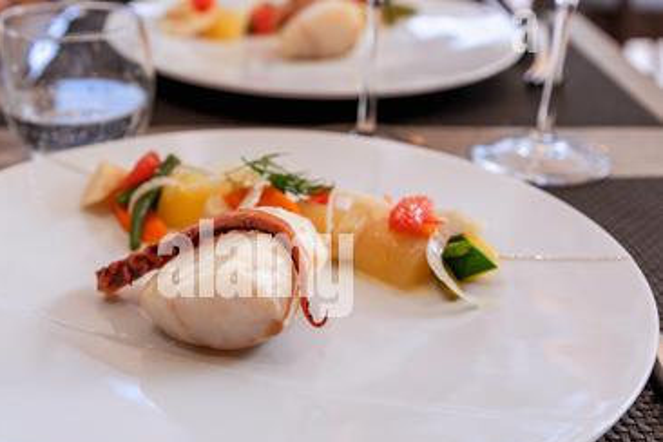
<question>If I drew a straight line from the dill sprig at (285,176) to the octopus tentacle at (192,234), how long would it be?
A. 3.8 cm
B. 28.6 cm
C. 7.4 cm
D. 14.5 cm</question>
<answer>C</answer>
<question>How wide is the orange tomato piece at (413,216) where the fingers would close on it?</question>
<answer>2.1 cm</answer>
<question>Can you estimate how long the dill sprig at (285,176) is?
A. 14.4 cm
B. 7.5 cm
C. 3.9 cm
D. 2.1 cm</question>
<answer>C</answer>
